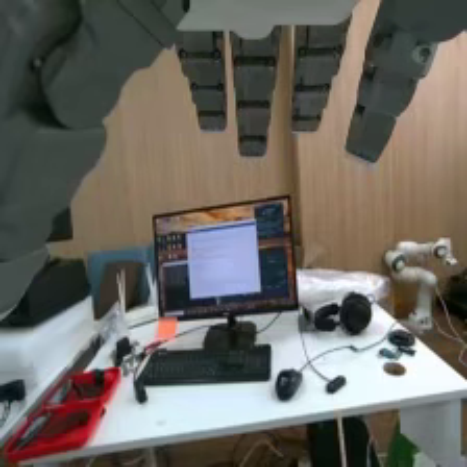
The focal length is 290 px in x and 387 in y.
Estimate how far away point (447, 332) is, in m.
2.413
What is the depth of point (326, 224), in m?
2.500
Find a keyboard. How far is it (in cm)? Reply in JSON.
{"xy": [207, 365], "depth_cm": 93.6}
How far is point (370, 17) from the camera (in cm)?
238.4
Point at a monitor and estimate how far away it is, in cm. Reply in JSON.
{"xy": [224, 261], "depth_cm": 107.1}
